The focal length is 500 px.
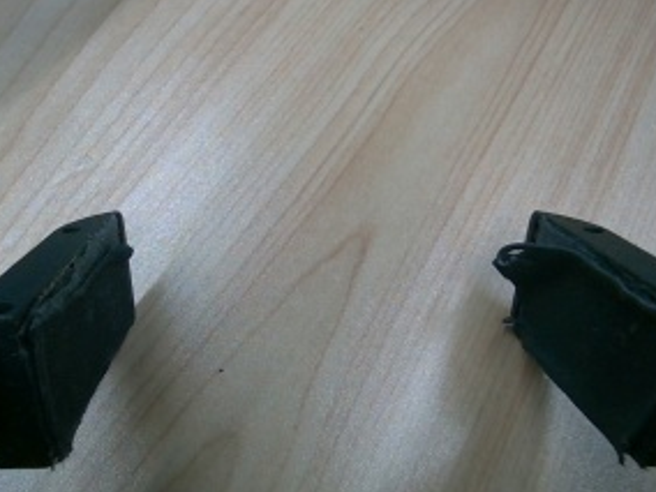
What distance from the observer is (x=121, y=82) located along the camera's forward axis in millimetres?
123

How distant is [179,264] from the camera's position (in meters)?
0.104

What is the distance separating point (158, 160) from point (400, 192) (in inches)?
2.22

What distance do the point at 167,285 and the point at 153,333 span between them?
0.010m

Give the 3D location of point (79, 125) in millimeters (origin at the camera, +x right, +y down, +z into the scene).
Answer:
(-60, -29, 117)

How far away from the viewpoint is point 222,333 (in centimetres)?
9.8

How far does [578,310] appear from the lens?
8.0cm

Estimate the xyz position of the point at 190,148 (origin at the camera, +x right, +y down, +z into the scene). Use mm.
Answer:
(-32, -23, 116)

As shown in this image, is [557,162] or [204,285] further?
[557,162]

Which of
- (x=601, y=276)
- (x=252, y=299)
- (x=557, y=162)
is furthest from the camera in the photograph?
(x=557, y=162)

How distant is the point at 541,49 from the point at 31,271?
133 mm

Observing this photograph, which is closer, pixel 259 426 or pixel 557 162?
pixel 259 426

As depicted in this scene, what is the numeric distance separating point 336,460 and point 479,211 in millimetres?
62

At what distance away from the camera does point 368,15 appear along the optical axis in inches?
5.49

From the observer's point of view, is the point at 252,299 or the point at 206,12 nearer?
the point at 252,299

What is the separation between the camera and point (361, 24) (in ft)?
0.451

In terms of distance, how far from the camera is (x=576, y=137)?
0.415 feet

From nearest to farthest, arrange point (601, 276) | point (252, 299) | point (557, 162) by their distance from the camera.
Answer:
point (601, 276), point (252, 299), point (557, 162)

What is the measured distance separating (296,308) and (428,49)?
0.261 feet

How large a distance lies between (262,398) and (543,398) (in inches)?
2.11

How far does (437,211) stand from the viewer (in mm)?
114

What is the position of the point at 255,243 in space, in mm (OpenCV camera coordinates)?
(-16, 0, 107)

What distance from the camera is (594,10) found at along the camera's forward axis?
0.481 feet
